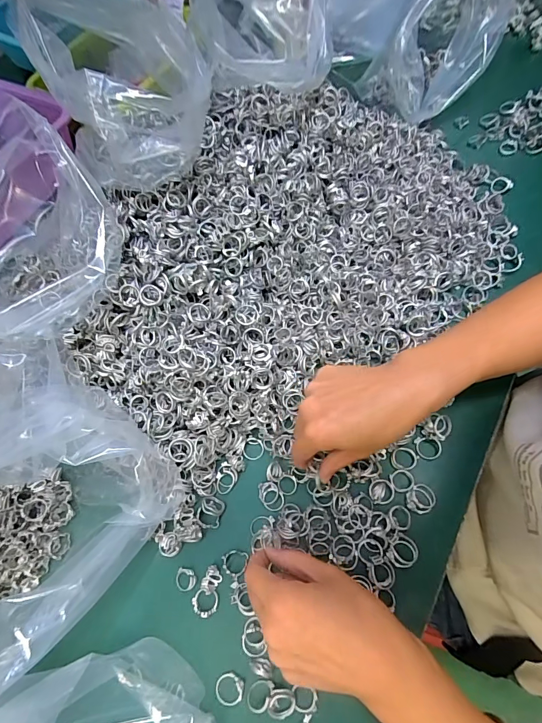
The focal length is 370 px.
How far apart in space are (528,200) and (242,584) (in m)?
0.518

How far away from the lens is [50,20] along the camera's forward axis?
14.04 inches

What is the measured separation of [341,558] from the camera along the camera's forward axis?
0.300 metres

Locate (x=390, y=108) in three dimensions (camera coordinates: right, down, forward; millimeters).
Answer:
(175, -369, 601)

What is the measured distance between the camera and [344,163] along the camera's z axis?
46.8 cm

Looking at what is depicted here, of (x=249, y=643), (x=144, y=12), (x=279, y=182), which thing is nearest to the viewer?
(x=249, y=643)

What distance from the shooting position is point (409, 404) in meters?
0.266

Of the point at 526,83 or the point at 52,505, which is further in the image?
the point at 526,83

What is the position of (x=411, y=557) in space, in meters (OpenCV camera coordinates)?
(0.118, 0.167, 0.302)

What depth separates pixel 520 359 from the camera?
298mm

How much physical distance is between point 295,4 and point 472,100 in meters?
0.274

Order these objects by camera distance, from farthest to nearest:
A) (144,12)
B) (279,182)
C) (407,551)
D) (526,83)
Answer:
(526,83)
(279,182)
(144,12)
(407,551)

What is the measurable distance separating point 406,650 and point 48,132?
0.418 m

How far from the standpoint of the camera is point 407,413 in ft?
0.870

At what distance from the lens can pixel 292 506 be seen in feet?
1.076

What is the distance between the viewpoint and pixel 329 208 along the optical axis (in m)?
0.465

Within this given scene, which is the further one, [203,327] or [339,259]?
[339,259]

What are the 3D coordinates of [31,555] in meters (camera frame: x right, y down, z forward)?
(-0.218, 0.178, 0.310)

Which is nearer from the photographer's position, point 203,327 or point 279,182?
point 203,327

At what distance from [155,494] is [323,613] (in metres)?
0.184

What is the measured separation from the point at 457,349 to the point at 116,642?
361mm

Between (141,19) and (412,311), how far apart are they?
362 mm

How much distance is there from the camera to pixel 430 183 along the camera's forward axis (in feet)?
1.535
